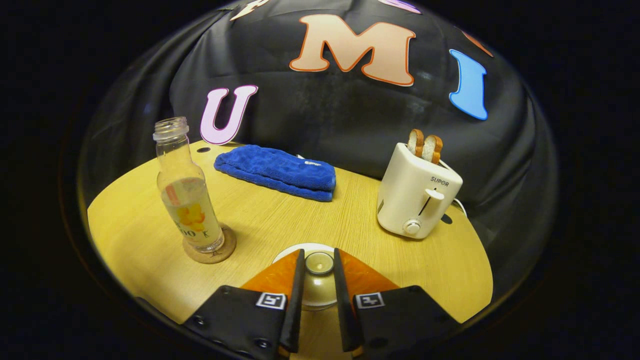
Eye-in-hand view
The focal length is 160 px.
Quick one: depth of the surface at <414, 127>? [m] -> 0.405 m.
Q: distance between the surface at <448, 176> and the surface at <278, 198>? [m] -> 0.339 m.
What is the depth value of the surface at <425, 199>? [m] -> 0.229 m.
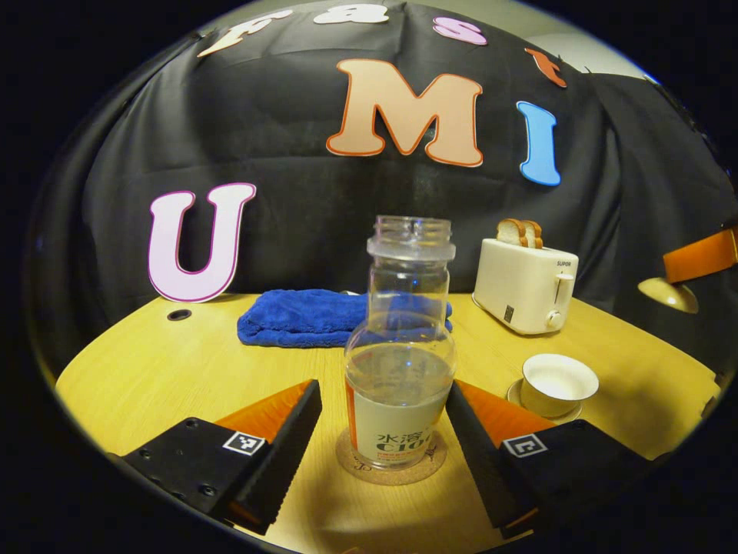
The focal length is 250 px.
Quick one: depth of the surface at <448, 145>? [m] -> 0.443 m.
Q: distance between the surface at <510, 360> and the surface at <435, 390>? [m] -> 0.247 m.
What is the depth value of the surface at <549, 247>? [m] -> 0.524 m.
